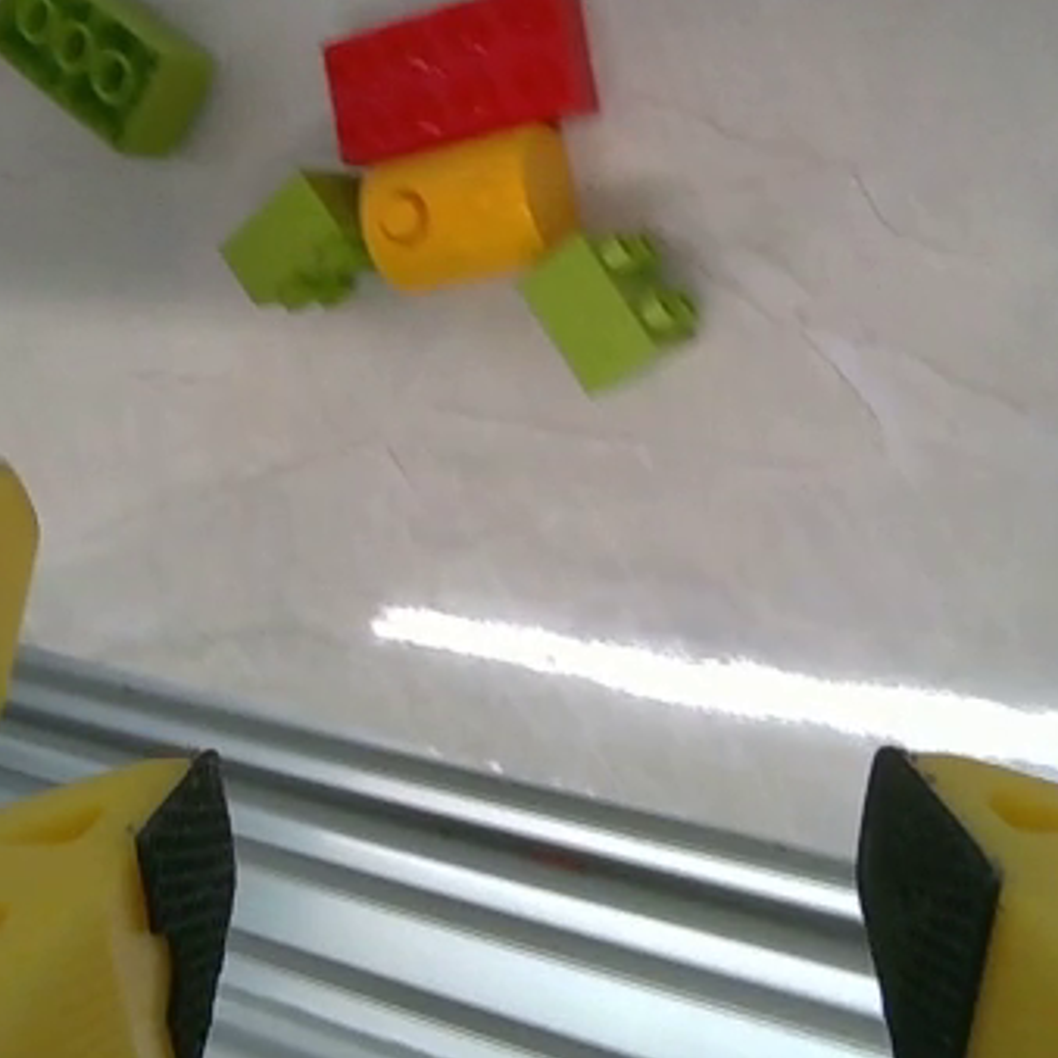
> How far should the jaws open to grab the studded yellow block at (469, 210) (mm)?
The true width of the studded yellow block at (469, 210) is 30 millimeters.
> Pick the farther one: the studded yellow block at (469, 210) or the green brick at (70, 26).
Ranking the studded yellow block at (469, 210) and the green brick at (70, 26) by depth, the farther comes out as the green brick.
> Tell me the actual length of the studded yellow block at (469, 210). Measure in mm.
At full length, the studded yellow block at (469, 210) measures close to 50 millimeters.
